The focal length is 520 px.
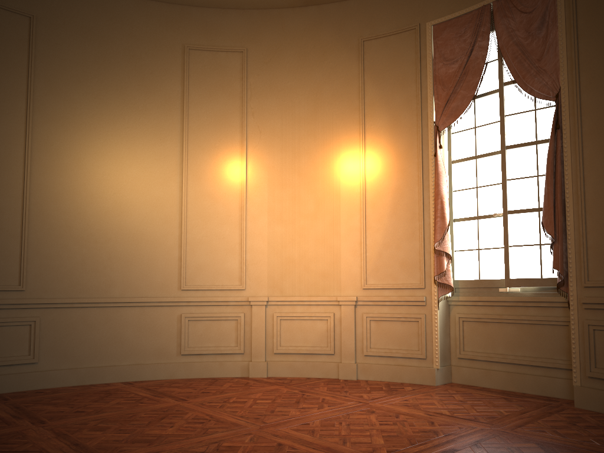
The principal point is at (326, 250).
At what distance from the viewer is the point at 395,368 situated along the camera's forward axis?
543cm

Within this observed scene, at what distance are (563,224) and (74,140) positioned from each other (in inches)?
192

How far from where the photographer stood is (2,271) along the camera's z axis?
503cm

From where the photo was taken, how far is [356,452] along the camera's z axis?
307 centimetres

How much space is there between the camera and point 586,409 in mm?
4133

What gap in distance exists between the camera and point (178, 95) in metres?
5.97

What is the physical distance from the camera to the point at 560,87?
4.49 metres

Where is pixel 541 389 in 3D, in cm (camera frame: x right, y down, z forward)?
(193, 125, 470)

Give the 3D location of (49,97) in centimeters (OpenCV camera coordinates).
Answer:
(-285, -158, 539)

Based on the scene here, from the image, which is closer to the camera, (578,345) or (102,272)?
(578,345)

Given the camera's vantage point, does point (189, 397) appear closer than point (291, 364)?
Yes

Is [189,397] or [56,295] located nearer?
[189,397]

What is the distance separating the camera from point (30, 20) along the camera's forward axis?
17.4 ft

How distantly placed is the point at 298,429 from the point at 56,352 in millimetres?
3035

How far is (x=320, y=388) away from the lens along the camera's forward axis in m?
5.11

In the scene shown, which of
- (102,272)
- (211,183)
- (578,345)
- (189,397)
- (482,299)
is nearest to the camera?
(578,345)

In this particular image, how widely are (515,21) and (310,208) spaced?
276 cm

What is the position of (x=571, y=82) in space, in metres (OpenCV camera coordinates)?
(2.05, -1.41, 4.39)

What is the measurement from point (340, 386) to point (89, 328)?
2.67 m

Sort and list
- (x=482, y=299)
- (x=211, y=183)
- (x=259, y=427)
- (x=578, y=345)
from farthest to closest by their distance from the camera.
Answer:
(x=211, y=183), (x=482, y=299), (x=578, y=345), (x=259, y=427)

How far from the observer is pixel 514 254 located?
4.88 meters

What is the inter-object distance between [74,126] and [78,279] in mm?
1614

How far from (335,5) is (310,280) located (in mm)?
3178
